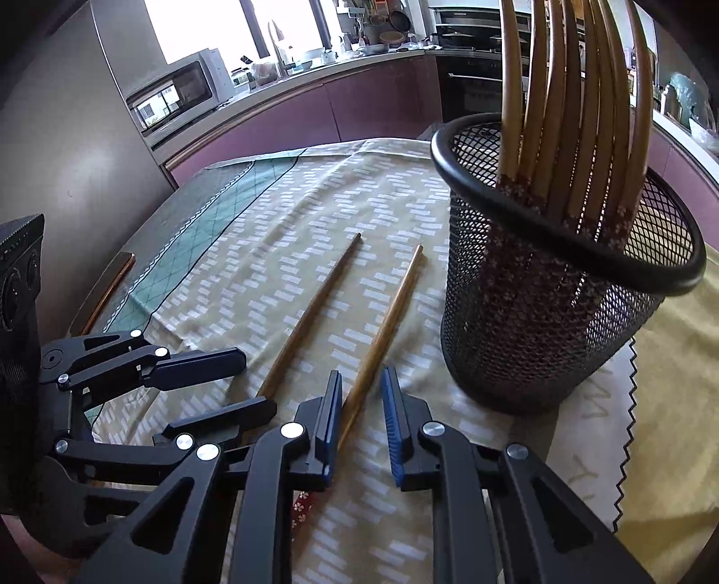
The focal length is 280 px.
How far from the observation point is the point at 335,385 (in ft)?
0.359

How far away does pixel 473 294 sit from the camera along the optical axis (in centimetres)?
8.2

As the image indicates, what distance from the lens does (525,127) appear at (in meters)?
0.070

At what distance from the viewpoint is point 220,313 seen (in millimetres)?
179

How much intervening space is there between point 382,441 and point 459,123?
0.129 metres

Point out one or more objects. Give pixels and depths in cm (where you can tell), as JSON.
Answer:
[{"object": "black mesh holder", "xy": [553, 315]}, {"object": "lighter chopstick", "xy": [382, 333], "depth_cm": 13.9}]

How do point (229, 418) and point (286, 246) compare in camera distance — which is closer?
point (229, 418)

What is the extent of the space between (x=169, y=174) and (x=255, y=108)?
1.129 feet

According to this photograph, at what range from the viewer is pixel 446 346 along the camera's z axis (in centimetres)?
12.6

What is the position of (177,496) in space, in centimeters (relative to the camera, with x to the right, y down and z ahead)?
(-4.8, 4.9, 4.8)

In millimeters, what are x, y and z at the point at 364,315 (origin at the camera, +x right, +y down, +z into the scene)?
(2, 2, 154)

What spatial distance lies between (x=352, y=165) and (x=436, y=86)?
217.5 centimetres

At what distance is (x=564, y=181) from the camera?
0.232ft

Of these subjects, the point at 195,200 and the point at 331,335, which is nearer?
the point at 331,335

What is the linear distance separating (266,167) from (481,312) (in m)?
0.348

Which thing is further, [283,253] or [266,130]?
[266,130]

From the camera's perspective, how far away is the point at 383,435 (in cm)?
11.4

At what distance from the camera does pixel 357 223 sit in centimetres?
20.3
